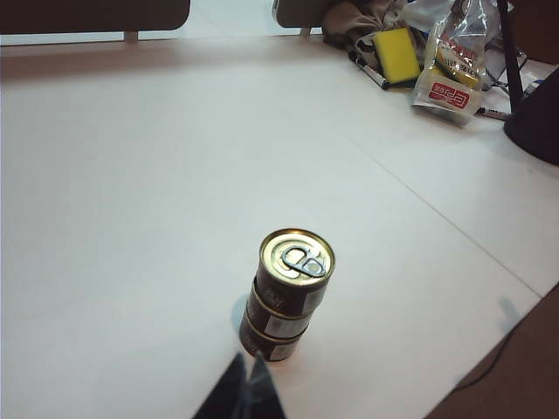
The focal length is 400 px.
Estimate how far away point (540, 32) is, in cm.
118.4
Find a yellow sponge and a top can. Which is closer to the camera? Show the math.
Yellow sponge: pixel (393, 44), depth ≈ 80.7 cm
Top can: pixel (300, 259), depth ≈ 27.7 cm
Compare the depths: 27.7 < 80.7
Closer to the camera: top can
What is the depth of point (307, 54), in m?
0.84
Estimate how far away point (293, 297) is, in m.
0.27
